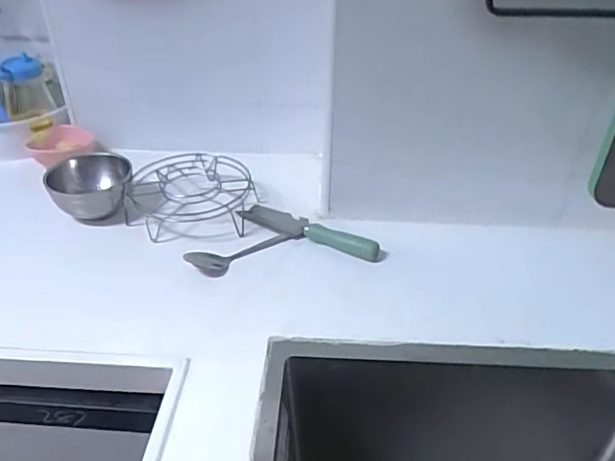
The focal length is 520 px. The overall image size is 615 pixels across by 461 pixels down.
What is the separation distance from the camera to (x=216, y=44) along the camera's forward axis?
669 mm

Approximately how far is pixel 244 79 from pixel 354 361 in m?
0.471

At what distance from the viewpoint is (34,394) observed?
540 millimetres

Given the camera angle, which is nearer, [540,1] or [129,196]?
[540,1]

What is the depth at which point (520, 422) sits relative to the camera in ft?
1.865

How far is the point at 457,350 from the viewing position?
0.529 metres

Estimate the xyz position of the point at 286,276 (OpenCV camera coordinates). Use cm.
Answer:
(-2.9, 6.4, 71.3)

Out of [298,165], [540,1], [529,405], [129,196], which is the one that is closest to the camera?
[540,1]

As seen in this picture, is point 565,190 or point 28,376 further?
point 565,190

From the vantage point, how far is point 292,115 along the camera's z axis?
0.904 metres

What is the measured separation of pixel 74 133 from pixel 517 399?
0.732m

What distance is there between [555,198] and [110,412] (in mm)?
584

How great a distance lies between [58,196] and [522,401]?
60.1 centimetres

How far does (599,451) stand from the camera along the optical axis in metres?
0.567

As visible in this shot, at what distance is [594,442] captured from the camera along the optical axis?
564 mm

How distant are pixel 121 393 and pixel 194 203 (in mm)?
245

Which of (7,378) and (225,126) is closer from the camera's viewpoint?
(7,378)

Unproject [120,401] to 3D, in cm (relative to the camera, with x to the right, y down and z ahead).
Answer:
(-19.2, 17.5, 53.3)

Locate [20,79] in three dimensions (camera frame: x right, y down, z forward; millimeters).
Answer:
(-426, -224, 771)

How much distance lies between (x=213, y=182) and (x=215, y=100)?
0.223 m

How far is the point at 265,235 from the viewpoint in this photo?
2.243ft

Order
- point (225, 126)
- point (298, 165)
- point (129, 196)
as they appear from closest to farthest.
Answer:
point (129, 196) → point (298, 165) → point (225, 126)

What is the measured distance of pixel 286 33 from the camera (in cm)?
62.2
